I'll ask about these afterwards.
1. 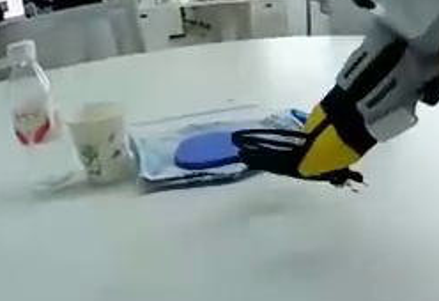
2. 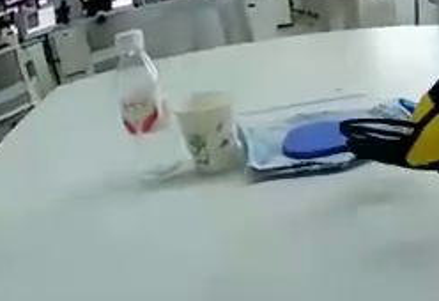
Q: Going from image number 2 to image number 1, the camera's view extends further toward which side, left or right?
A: Right
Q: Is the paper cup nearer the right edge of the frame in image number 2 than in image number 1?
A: Yes
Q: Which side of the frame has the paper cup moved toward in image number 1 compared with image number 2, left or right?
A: Left
